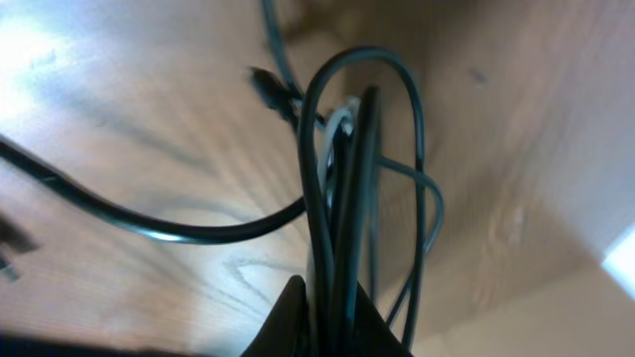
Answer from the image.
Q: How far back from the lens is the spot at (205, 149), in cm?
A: About 16.5 cm
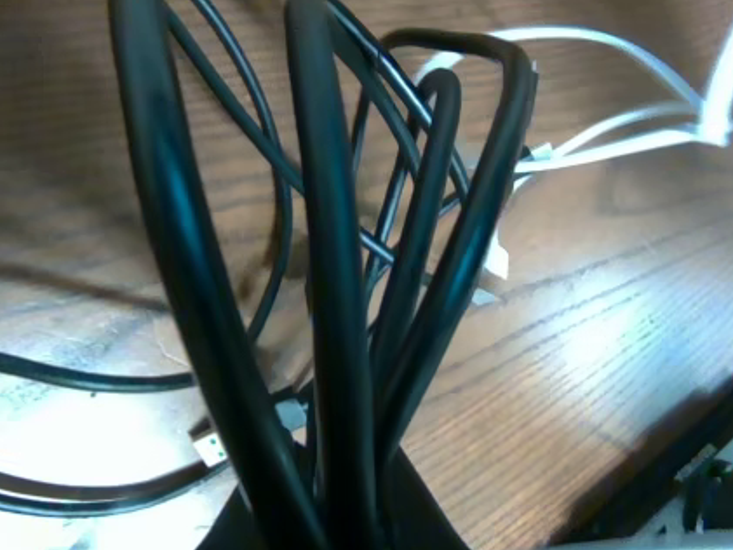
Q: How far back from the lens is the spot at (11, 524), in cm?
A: About 16.5 cm
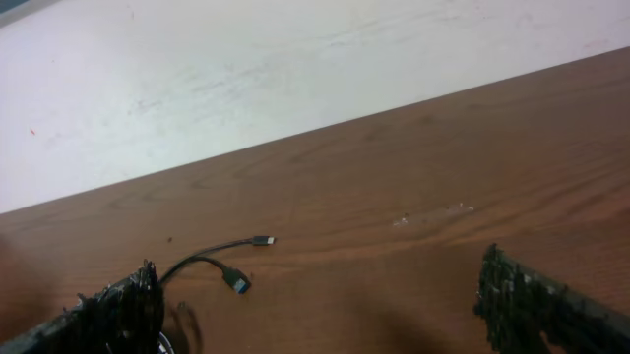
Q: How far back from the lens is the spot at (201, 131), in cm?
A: About 64.9 cm
